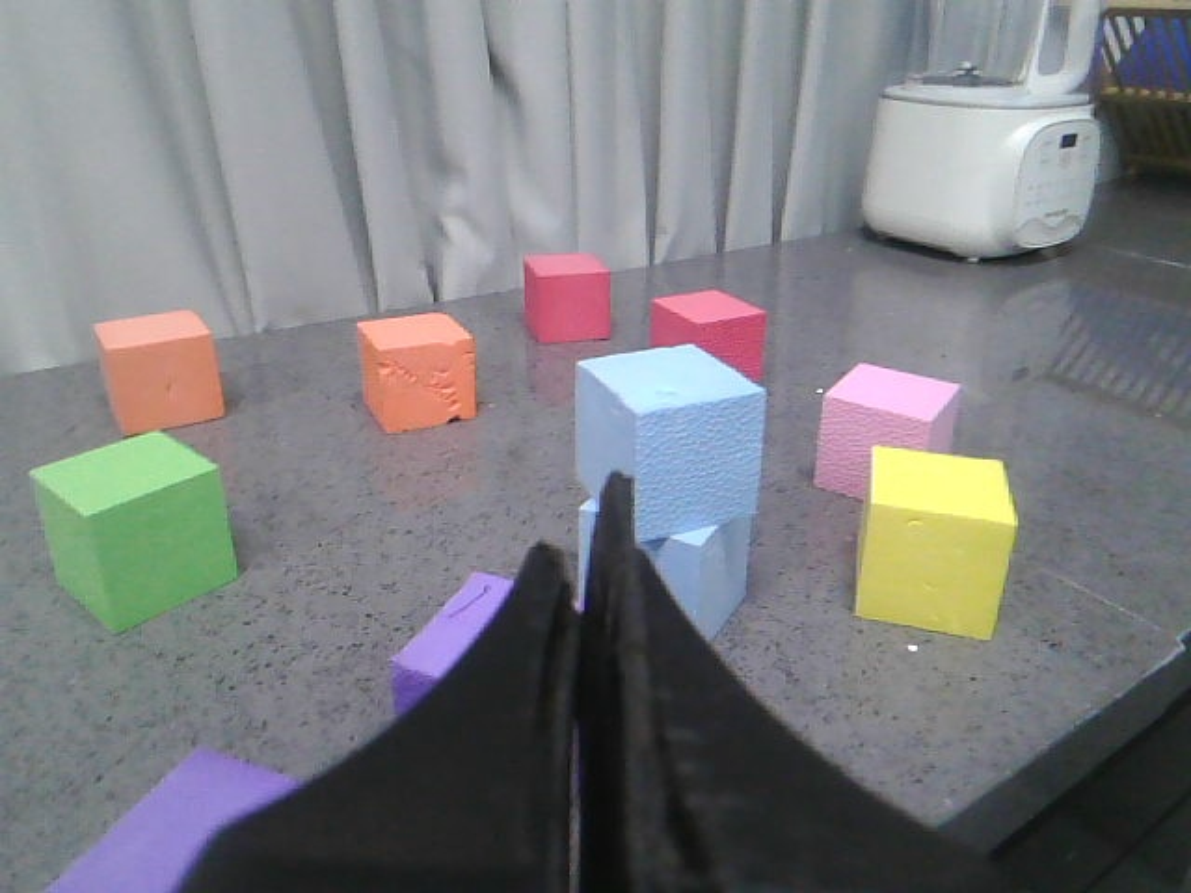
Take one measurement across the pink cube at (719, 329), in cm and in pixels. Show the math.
Actual size ≈ 8.5 cm
Endpoints: (653, 306), (764, 345)
Size in pixels = √((764 − 653)² + (345 − 306)²) = 118 px
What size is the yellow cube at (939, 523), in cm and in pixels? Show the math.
Actual size ≈ 8.2 cm
Endpoints: (923, 627), (950, 457)
Size in pixels = √((950 − 923)² + (627 − 457)²) = 172 px
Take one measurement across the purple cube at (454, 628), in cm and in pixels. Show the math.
Actual size ≈ 5.9 cm
Endpoints: (392, 693), (503, 578)
Size in pixels = √((503 − 392)² + (693 − 578)²) = 160 px
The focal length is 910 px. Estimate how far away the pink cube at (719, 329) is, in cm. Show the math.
Distance = focal length × actual size / size in pixels = 910 × 8.5 / 118 = 65.6 cm
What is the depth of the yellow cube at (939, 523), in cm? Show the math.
Distance = focal length × actual size / size in pixels = 910 × 8.2 / 172 = 43.4 cm
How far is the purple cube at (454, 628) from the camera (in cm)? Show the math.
Distance = focal length × actual size / size in pixels = 910 × 5.9 / 160 = 33.6 cm
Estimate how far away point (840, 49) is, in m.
1.04
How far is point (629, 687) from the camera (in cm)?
8.4
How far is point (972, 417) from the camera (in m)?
0.64
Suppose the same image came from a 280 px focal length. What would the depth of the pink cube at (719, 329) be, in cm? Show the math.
Distance = focal length × actual size / size in pixels = 280 × 8.5 / 118 = 20.2 cm
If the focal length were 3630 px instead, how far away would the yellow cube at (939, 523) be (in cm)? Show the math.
Distance = focal length × actual size / size in pixels = 3630 × 8.2 / 172 = 173.1 cm
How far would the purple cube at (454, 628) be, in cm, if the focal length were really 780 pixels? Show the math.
Distance = focal length × actual size / size in pixels = 780 × 5.9 / 160 = 28.8 cm
